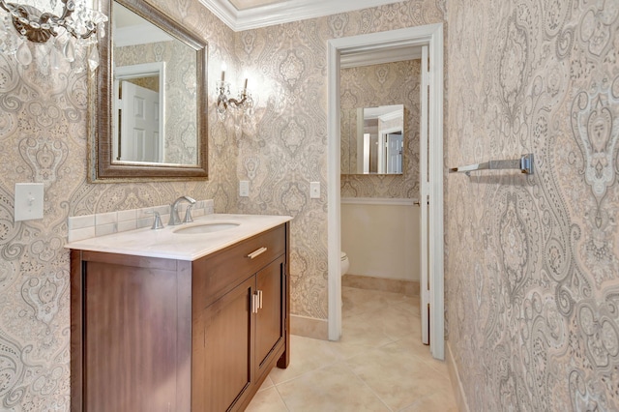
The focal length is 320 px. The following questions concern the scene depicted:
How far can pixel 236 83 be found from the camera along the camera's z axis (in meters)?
2.43

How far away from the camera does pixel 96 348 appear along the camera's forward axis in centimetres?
120

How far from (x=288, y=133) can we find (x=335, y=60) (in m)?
0.59

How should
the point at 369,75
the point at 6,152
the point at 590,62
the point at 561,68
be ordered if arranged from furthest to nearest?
the point at 369,75 > the point at 6,152 > the point at 561,68 > the point at 590,62

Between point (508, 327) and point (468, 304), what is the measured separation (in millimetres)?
543

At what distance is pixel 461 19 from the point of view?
1.54 metres

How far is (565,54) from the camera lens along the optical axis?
0.57 m

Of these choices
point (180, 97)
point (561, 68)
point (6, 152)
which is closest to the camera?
point (561, 68)

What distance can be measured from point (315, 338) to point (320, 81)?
6.00 feet

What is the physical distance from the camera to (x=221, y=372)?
4.09 ft

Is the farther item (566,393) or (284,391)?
(284,391)

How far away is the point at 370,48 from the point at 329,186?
978 mm

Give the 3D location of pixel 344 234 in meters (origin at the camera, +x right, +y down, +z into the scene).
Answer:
(0.38, 0.31, 3.44)

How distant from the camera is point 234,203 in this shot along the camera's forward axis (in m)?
2.45

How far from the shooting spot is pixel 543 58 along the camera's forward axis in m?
0.66

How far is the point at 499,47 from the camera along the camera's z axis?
949mm

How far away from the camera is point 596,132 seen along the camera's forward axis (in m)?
0.49

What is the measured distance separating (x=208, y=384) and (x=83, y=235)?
0.78 meters

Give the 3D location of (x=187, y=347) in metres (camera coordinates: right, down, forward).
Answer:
(-0.41, 0.47, 1.06)

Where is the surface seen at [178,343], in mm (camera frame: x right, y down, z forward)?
(-444, 467, 1074)

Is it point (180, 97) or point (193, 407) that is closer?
point (193, 407)

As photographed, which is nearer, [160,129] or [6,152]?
[6,152]

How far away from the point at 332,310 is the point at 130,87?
1824mm
